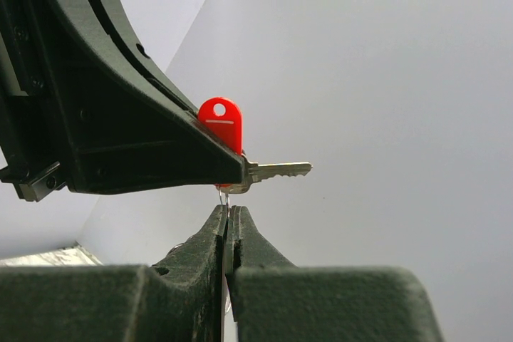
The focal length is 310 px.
Question: How far are the tips of the gripper jaws from the silver key?
Answer: 0.029 m

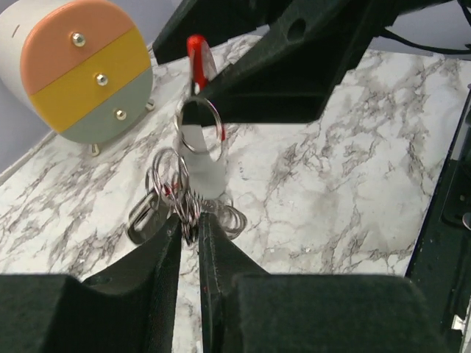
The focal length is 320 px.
Question: How far are the tips of the gripper jaws from the red clip at pixel (198, 49)?
Answer: 0.084 m

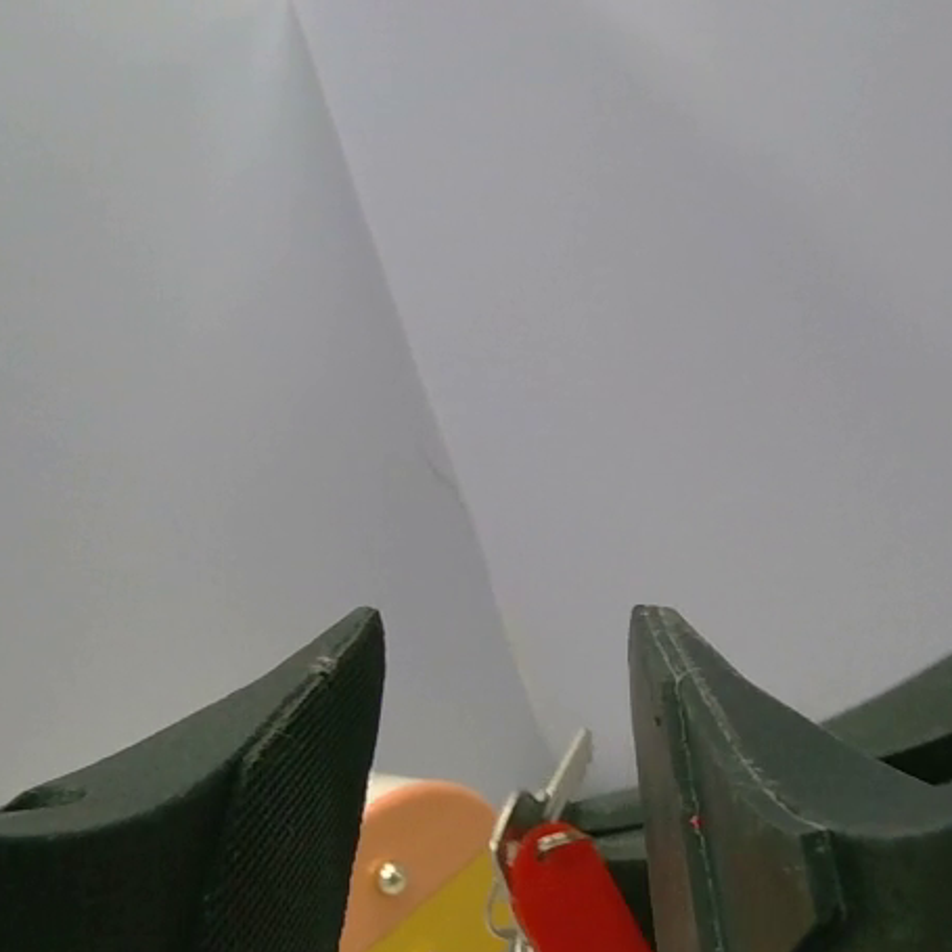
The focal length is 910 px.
Question: How far are the tips of the gripper jaws from the red-headed key?
Answer: 0.060 m

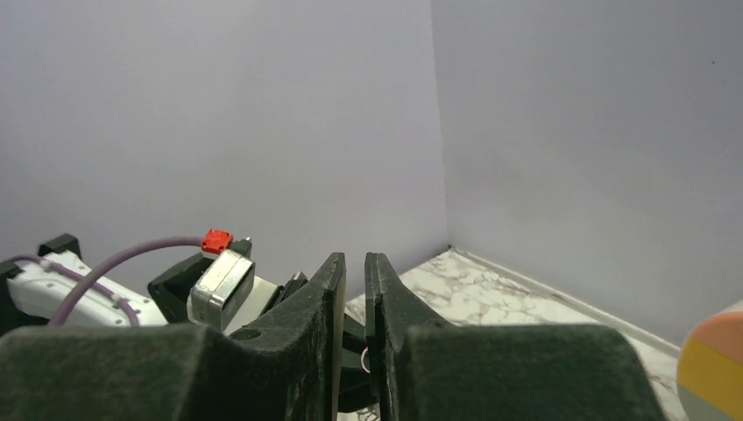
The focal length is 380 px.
Question: How far are the tips of the gripper jaws from the red clip?
Answer: 0.171 m

